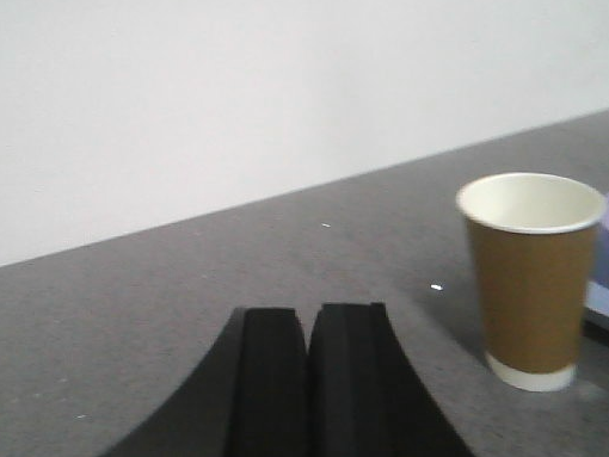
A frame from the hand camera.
* **estimated depth of the spot at 7,281:** 657 mm
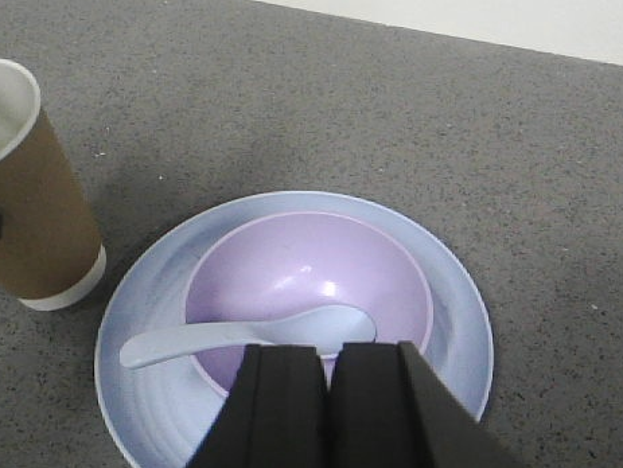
* **estimated depth of the spot at 575,347:** 402 mm
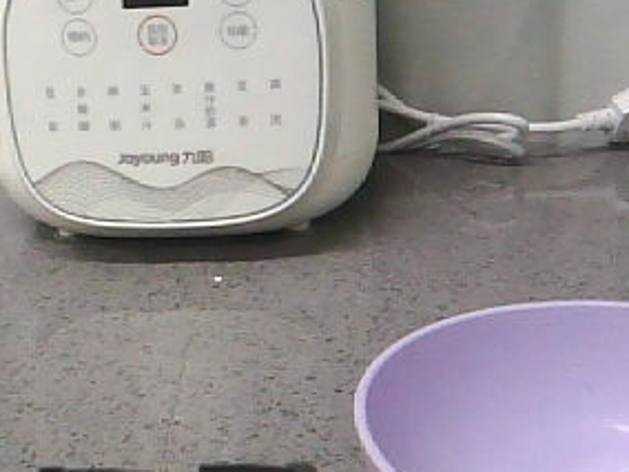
* **estimated depth of the spot at 315,14:** 493 mm
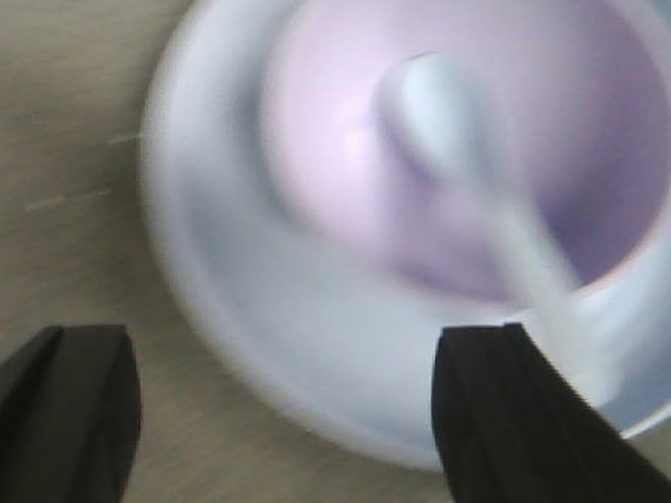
* **estimated depth of the spot at 174,256:** 287 mm
